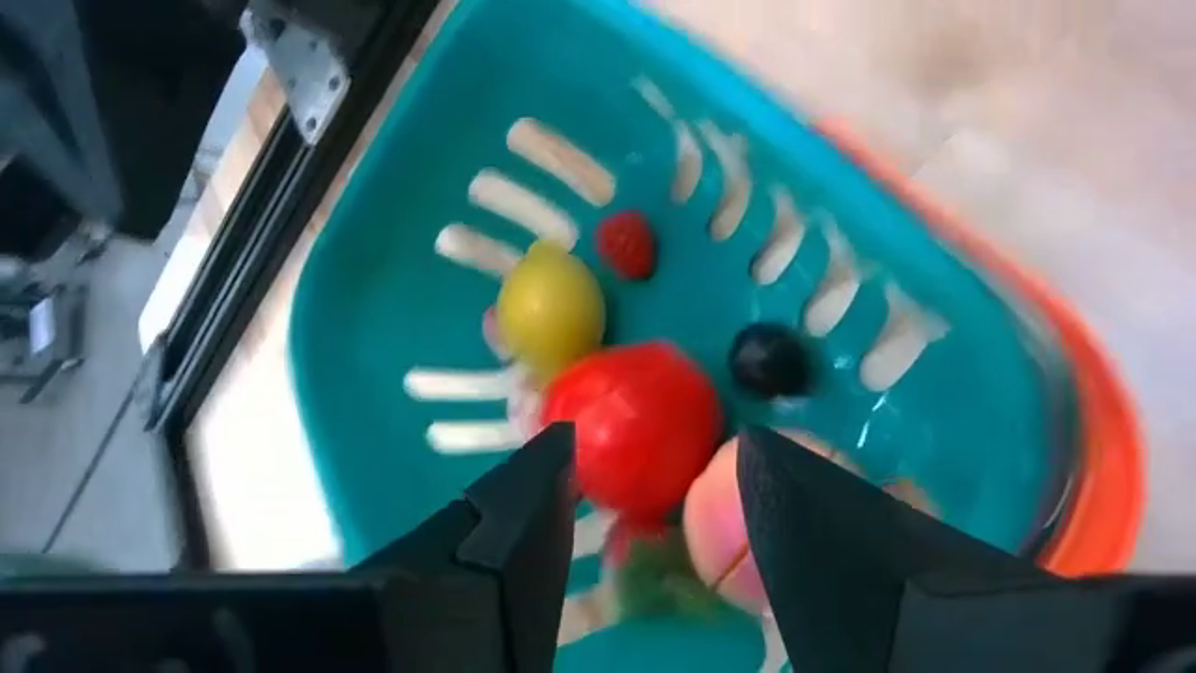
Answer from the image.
The physical width of the small red berry at (626, 243) comes out to 2.4 cm.
Comparing how far the red fruit at (636, 429) and the small red berry at (626, 243) are from the camera, the farther is the small red berry.
